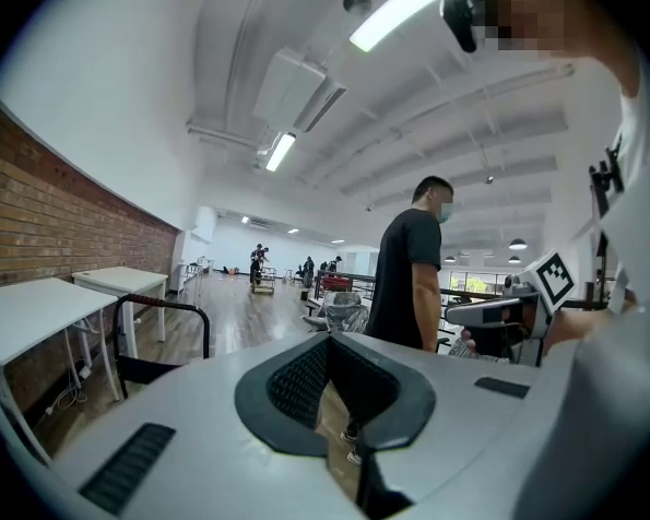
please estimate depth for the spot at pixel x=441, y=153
2.44 m.
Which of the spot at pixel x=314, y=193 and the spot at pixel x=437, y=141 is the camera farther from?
The spot at pixel x=314, y=193.
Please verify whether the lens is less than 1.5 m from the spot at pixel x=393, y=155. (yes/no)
No.
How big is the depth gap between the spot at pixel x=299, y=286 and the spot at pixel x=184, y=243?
2.62 m.
